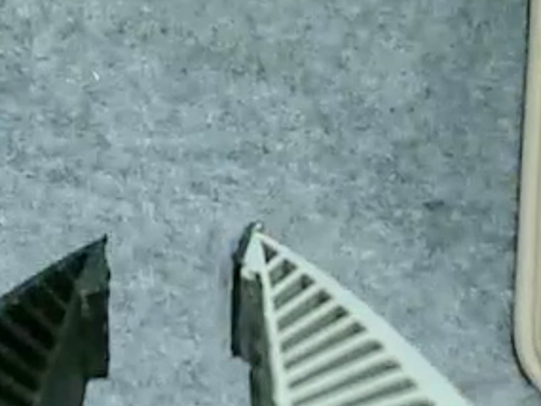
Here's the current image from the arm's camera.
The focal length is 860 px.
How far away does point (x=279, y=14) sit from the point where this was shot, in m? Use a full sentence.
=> From the viewpoint of this photo, point (x=279, y=14) is 0.218 meters away.
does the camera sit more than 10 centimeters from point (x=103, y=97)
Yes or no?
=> yes
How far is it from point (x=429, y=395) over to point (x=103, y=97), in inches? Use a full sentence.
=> The vector from point (x=429, y=395) to point (x=103, y=97) has a length of 5.2 inches.
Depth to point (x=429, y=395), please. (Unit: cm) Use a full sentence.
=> The distance from the camera to point (x=429, y=395) is 10.0 centimeters.
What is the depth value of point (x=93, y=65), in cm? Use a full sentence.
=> The depth of point (x=93, y=65) is 20.9 centimeters.
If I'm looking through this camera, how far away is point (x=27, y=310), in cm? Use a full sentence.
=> Measured from the camera, point (x=27, y=310) is 11.5 centimeters away.
